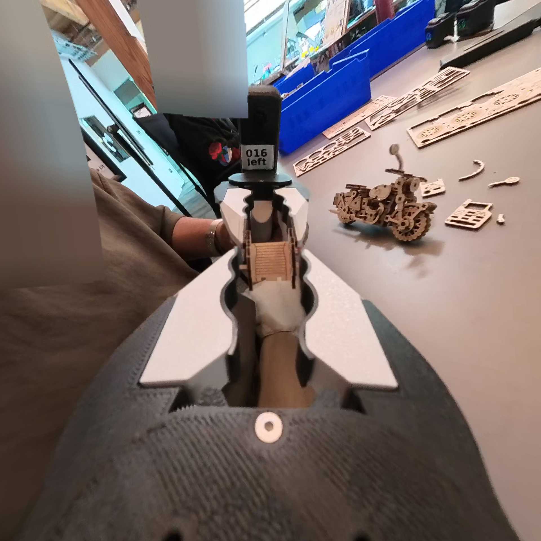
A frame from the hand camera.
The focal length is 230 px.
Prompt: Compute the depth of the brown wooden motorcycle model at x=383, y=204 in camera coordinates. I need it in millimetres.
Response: I'd say 243 millimetres.

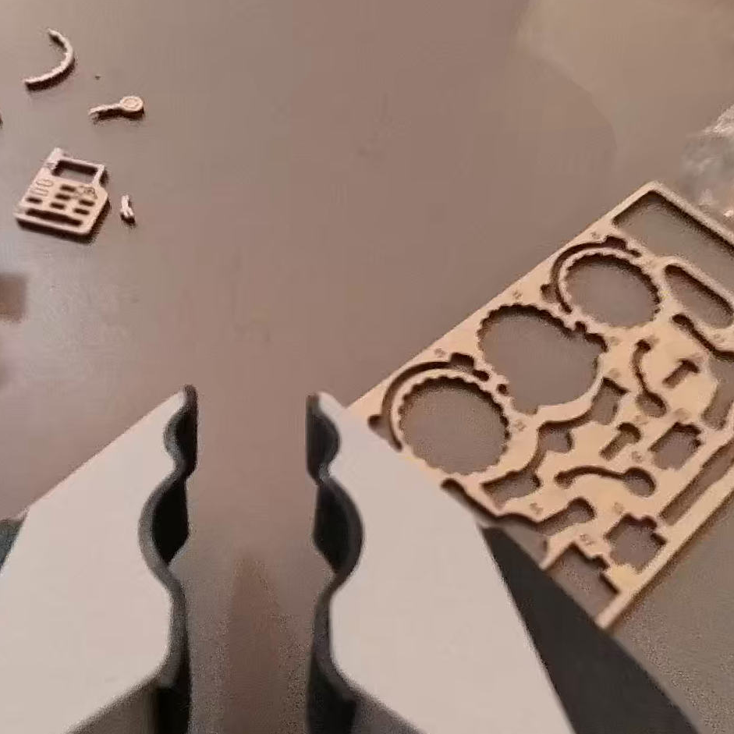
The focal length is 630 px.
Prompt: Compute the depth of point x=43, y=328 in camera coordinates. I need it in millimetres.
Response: I'd say 191 millimetres.

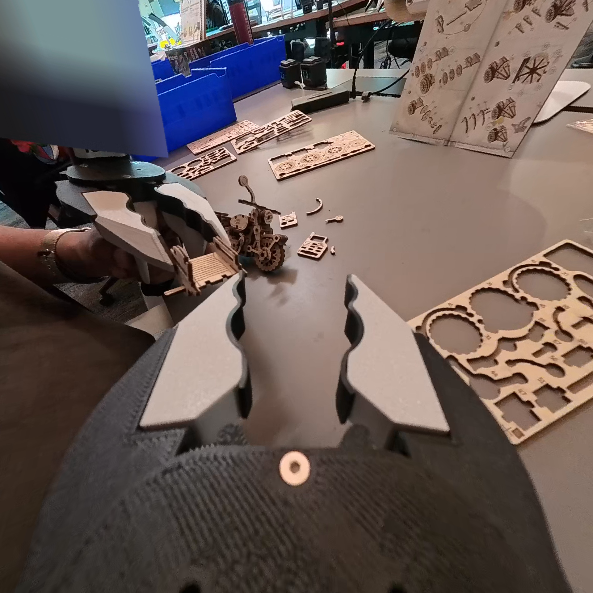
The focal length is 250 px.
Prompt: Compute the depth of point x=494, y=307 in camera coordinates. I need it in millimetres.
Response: I'd say 190 millimetres.

